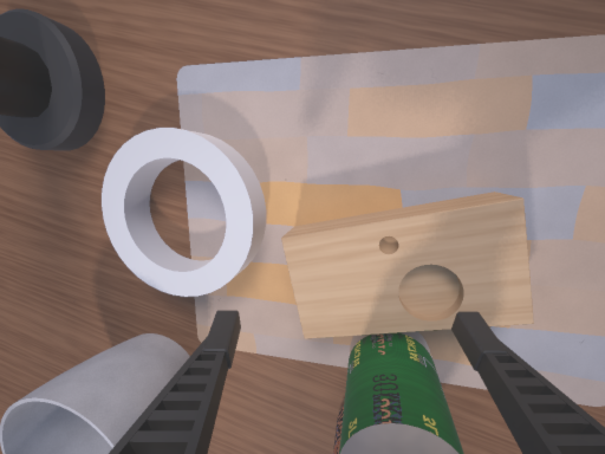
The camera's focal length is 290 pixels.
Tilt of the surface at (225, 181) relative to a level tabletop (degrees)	0
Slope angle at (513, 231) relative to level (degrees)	0
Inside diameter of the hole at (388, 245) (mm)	10
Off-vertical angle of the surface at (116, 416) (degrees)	2
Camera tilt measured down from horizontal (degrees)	72
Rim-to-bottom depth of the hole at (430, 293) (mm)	7
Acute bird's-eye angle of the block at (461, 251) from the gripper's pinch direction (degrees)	12
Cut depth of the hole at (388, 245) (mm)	5
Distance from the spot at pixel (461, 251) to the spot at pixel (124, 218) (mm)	210
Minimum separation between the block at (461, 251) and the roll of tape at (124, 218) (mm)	21
